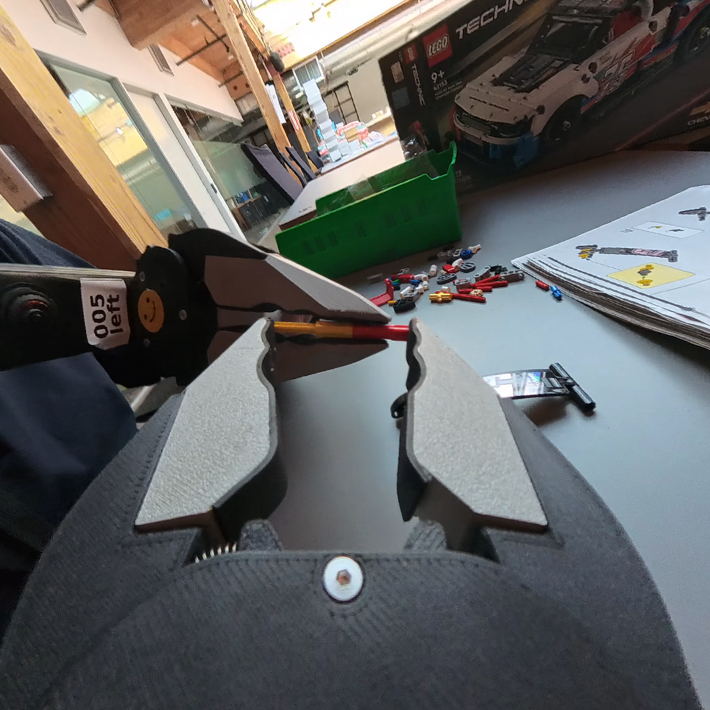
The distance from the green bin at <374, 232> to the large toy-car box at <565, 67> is 36.0 cm.
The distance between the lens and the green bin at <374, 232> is 48.9 cm.
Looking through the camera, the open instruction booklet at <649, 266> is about 26.1 cm away.
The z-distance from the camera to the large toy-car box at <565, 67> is 48.4 cm.
